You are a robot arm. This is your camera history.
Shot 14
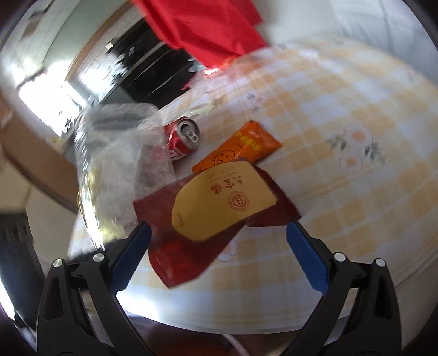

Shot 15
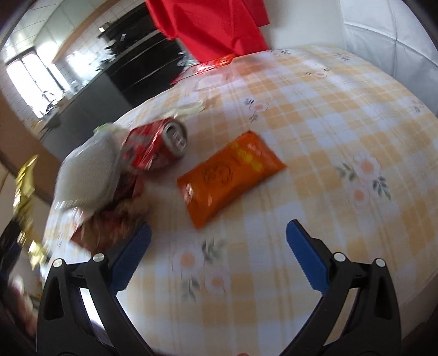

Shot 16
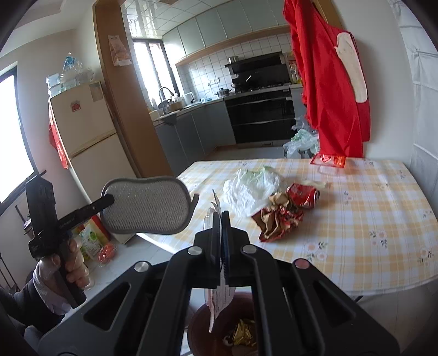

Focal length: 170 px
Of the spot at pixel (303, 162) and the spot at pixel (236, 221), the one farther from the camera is the spot at pixel (303, 162).
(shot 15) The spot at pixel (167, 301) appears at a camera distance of 13 cm.
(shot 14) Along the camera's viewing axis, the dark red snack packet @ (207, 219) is 11 cm out.
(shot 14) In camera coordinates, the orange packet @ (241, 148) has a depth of 22 cm.
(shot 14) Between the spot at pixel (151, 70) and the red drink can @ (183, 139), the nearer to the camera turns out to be the red drink can @ (183, 139).
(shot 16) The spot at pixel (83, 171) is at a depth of 95 cm.
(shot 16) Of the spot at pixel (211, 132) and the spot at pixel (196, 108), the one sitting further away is the spot at pixel (211, 132).
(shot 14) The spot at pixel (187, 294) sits 15 cm from the camera.
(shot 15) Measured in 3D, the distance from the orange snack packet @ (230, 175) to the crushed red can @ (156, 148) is 10 cm.
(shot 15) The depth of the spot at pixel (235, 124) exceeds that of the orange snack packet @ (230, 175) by 6 cm.
